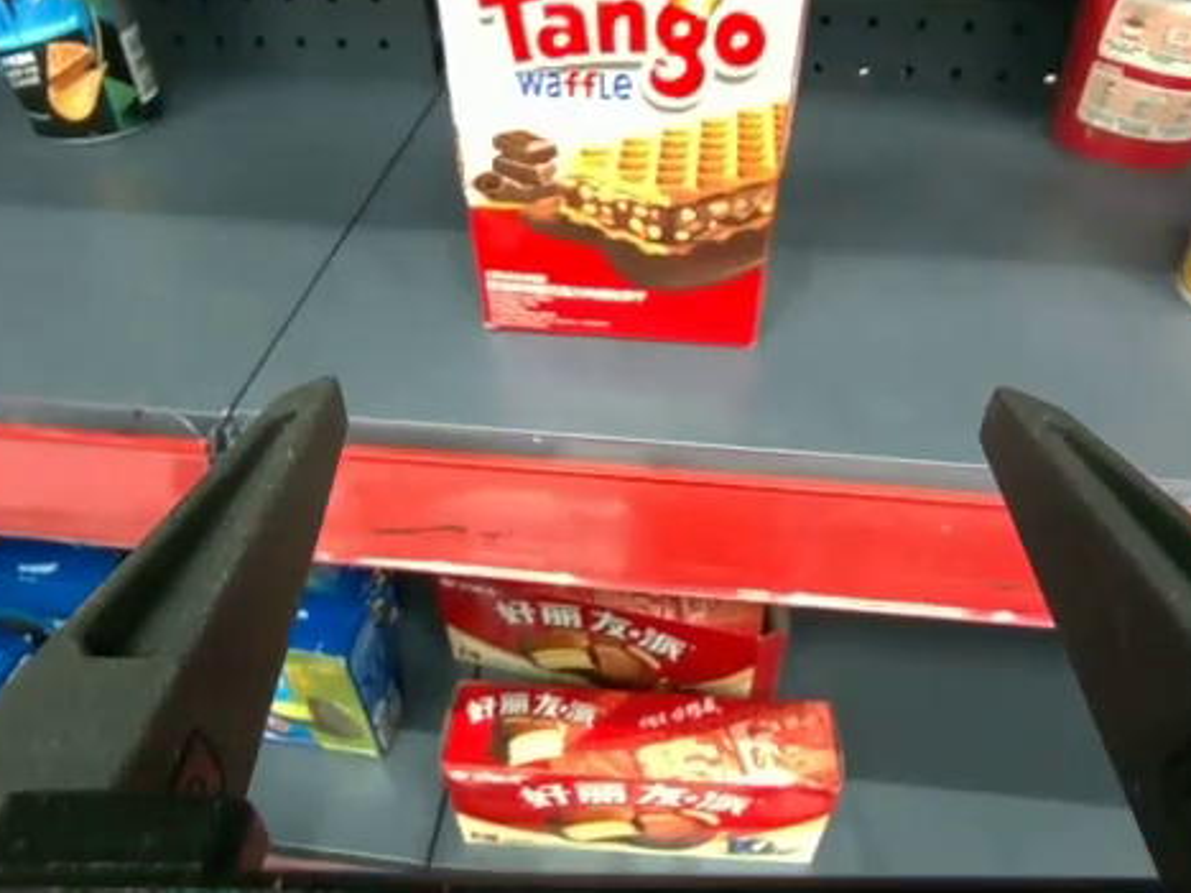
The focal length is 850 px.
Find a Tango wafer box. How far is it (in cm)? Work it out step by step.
Position in the image: (628, 141)
Opposite edges: (460, 160), (784, 160)
Apparent size = 784 − 460 = 324 px
Actual size ≈ 10.0 cm
Depth = focal length × actual size ÷ apparent size = 850 × 10.0 ÷ 324 = 26.2 cm
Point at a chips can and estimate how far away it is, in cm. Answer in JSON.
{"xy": [54, 36], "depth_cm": 38.8}
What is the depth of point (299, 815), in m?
0.580
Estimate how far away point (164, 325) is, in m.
0.309
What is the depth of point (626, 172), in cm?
26.1
